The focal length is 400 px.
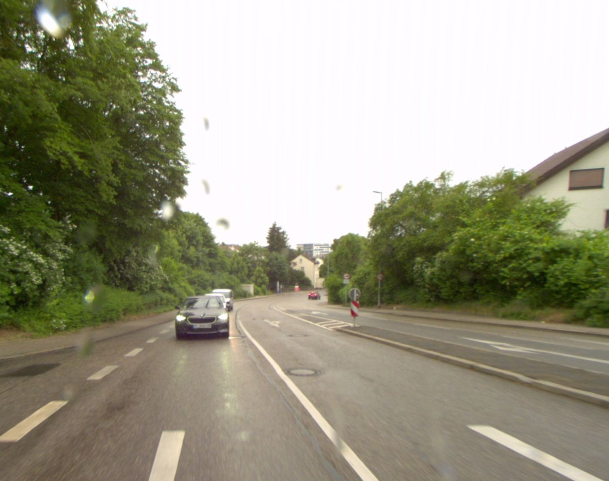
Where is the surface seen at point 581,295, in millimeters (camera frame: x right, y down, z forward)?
(10938, 2538, 19544)

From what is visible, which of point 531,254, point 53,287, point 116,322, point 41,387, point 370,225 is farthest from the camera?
point 370,225

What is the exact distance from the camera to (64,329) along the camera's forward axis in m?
13.2

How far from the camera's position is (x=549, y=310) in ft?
67.0

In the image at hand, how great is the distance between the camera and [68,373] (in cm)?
739

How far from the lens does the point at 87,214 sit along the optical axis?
18009mm

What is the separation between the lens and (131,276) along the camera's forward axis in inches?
900

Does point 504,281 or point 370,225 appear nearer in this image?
point 504,281

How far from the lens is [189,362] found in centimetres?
914

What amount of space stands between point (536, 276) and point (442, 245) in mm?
5752

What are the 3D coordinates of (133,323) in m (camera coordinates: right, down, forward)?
(-8.99, 4.20, 19.05)

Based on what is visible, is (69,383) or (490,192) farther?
(490,192)

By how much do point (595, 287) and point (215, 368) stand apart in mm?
16997

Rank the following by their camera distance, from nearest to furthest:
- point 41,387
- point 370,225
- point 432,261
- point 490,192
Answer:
point 41,387 < point 490,192 < point 432,261 < point 370,225

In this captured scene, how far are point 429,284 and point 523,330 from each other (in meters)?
12.0

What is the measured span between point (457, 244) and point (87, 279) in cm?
1925

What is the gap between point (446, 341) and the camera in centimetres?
1348

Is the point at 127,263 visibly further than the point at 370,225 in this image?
No

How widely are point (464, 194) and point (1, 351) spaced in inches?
1045

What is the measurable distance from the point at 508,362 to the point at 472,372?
1.48m

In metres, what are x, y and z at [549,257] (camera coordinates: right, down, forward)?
(10.32, 1.02, 20.82)

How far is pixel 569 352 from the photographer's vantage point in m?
11.6

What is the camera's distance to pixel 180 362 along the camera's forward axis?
911cm
